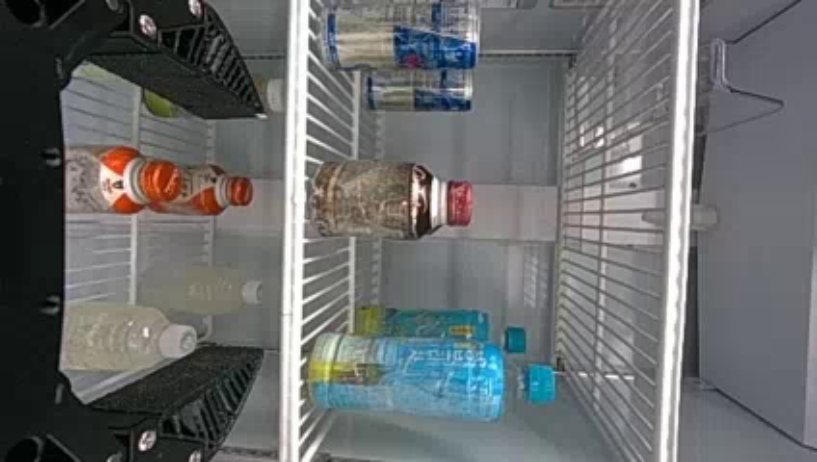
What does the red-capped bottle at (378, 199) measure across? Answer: 0.061 metres
